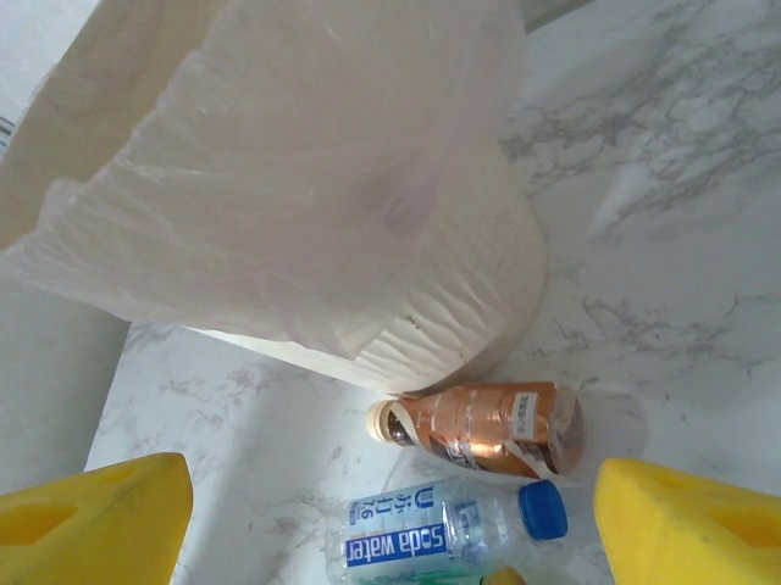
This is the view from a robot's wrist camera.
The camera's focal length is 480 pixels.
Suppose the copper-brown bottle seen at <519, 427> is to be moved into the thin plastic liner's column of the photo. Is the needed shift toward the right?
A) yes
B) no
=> B
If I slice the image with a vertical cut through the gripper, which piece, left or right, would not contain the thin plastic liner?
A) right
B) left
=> A
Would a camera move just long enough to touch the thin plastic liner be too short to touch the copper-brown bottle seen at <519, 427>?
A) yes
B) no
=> A
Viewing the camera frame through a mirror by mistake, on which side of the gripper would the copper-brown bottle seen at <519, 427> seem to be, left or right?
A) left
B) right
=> A
